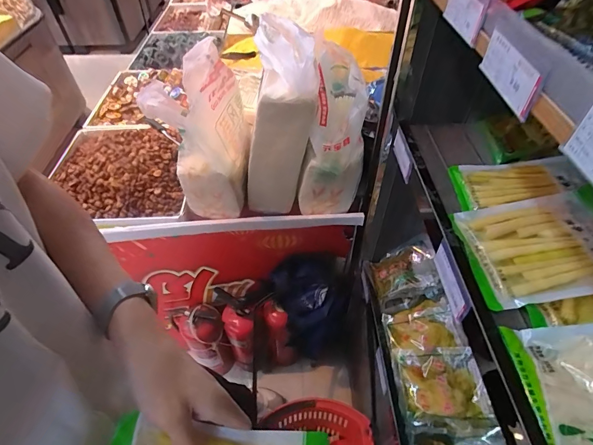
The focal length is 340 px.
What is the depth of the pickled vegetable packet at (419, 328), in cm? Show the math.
Opposite edges: (385, 325), (457, 325)
Real size ≈ 18.2 cm
Size in pixels = 457 - 385 = 72 px
Depth = focal length * real size / size in pixels = 340 * 18.2 / 72 = 85.9 cm
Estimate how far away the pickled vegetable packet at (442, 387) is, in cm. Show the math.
Opposite edges: (392, 353), (492, 416)
Real size ≈ 26.4 cm
Size in pixels = sqrt((492 - 392)^2 + (416 - 353)^2) = 118 px
Depth = focal length * real size / size in pixels = 340 * 26.4 / 118 = 76.1 cm
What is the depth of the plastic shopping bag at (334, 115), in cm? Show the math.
Opposite edges: (344, 48), (325, 215)
Real size ≈ 41.7 cm
Size in pixels = sqrt((344 - 325)^2 + (215 - 48)^2) = 168 px
Depth = focal length * real size / size in pixels = 340 * 41.7 / 168 = 84.4 cm
